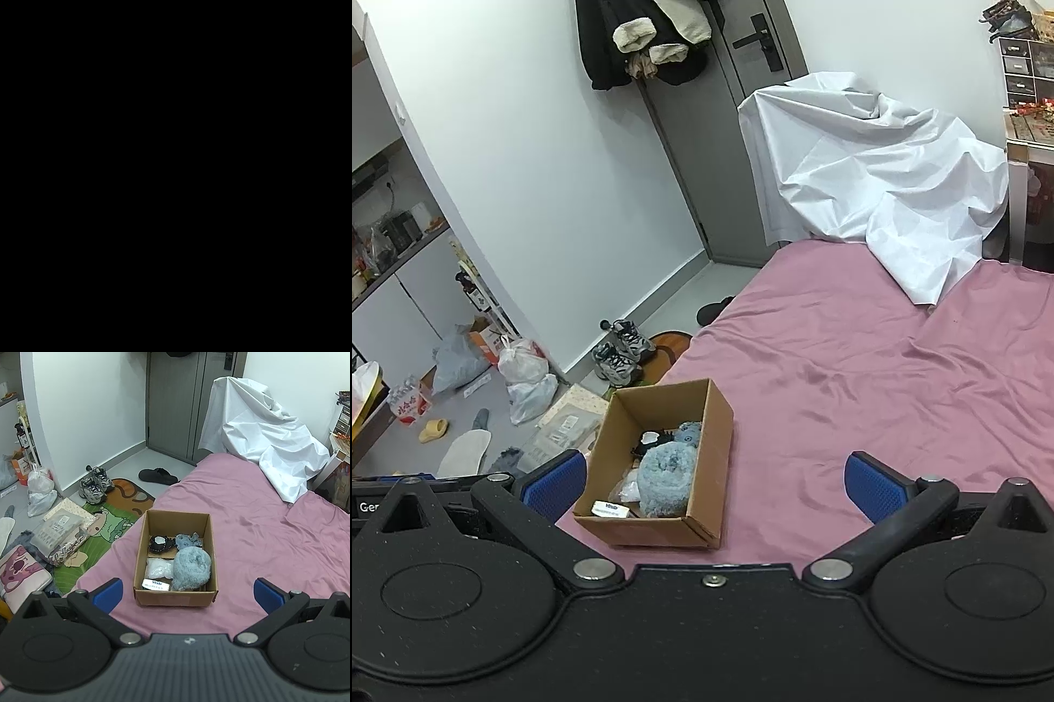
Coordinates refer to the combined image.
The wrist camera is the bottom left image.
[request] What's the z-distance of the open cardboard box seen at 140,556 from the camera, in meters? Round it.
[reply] 0.38m
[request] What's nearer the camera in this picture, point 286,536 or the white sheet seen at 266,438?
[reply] point 286,536
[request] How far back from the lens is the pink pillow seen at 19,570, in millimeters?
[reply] 746mm
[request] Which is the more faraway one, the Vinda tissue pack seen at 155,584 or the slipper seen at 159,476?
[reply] the slipper
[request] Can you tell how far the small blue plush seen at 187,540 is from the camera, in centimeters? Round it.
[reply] 47cm
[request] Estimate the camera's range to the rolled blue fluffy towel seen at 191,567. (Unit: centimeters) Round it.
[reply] 36cm
